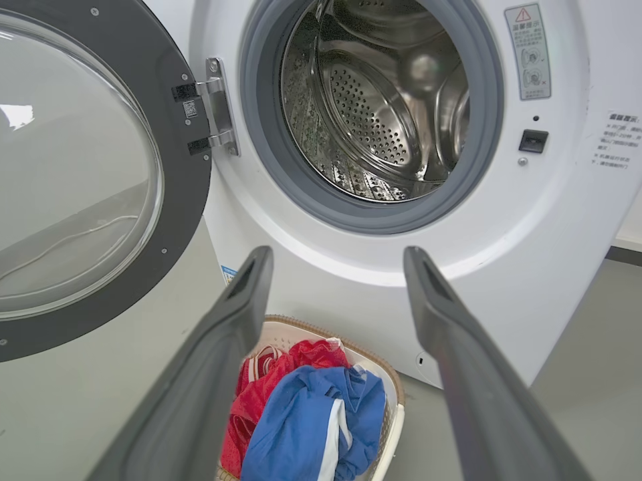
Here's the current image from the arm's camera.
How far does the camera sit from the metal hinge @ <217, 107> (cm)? ~48.2cm
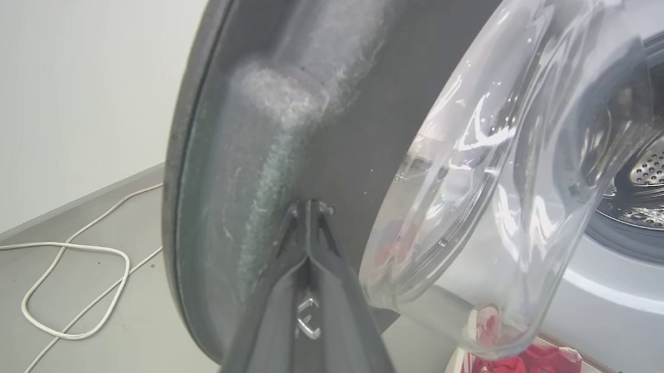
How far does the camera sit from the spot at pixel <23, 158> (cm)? ~62.9cm
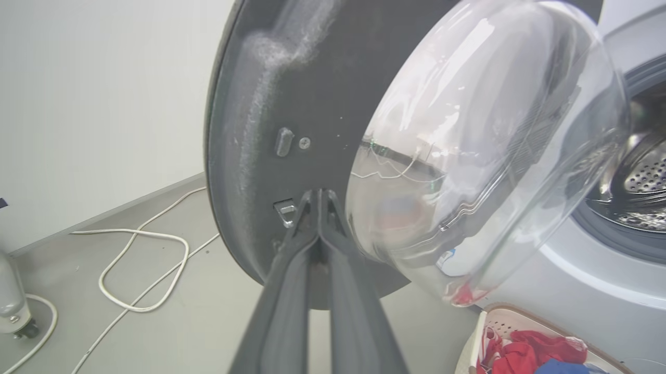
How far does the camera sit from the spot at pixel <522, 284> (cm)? ~53.0cm
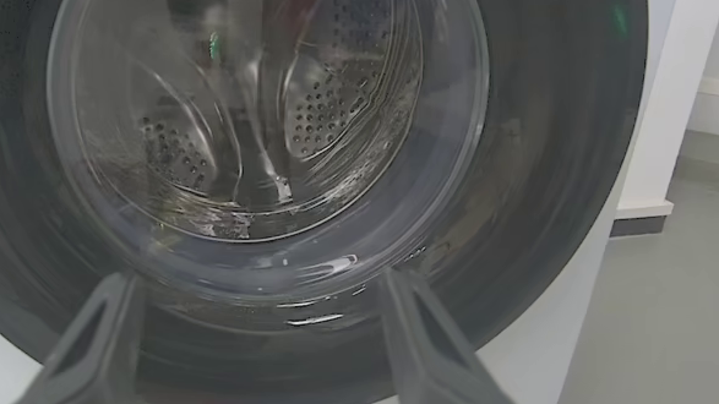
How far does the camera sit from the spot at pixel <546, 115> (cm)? ~44.1cm
